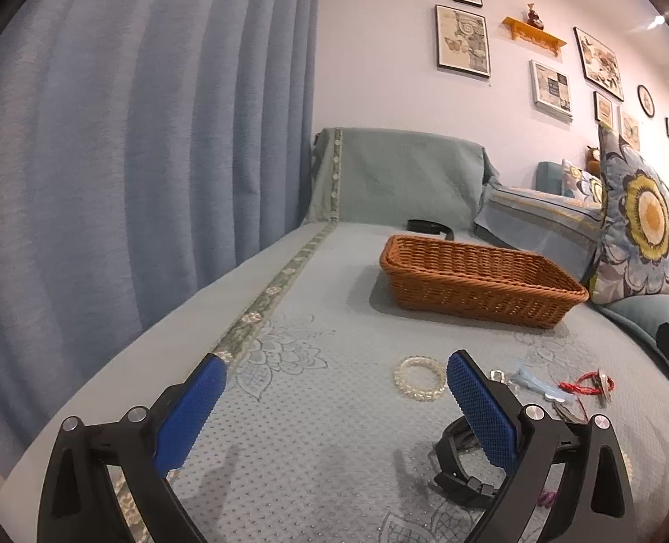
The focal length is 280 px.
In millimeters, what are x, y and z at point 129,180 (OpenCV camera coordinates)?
(-332, -149, 341)

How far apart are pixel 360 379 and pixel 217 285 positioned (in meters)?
0.319

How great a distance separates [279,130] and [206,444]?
2.828 feet

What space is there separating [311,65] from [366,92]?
31.6cm

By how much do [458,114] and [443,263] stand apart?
115.1 cm

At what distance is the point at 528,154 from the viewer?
114.3cm

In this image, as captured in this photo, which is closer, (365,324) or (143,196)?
(365,324)

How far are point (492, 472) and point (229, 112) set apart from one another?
72.9 cm

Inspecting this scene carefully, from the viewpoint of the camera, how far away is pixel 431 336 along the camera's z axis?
27.9 cm

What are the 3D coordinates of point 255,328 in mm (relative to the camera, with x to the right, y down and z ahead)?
(-87, 62, 293)

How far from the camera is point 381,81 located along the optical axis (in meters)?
1.151

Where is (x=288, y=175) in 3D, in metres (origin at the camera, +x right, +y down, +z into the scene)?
(-0.185, -0.387, 1.066)

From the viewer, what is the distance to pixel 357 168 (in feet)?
3.760

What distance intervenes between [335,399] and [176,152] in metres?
0.452

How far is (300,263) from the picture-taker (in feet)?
1.703

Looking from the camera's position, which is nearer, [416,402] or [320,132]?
[416,402]

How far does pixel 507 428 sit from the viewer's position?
0.058 meters

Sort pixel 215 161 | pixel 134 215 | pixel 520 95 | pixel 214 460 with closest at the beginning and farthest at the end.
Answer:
1. pixel 214 460
2. pixel 134 215
3. pixel 215 161
4. pixel 520 95

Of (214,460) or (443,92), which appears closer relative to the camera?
(214,460)

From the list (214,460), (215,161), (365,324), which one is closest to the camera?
(214,460)

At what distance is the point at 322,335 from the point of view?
0.926 ft

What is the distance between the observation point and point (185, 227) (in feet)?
1.472

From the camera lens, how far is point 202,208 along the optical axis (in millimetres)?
558
